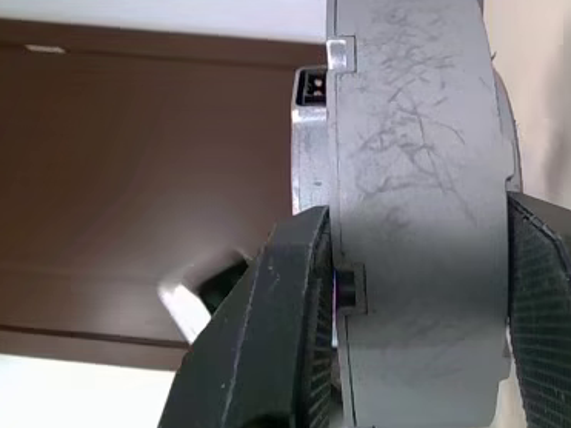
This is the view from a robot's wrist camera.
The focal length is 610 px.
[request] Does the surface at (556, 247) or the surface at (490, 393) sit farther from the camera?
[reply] The surface at (490, 393)
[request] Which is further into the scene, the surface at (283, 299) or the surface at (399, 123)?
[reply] The surface at (399, 123)
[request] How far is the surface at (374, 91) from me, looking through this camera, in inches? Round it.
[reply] 4in
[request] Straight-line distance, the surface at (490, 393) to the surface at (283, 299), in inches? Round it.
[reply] 2in
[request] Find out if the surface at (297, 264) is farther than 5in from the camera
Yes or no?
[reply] No
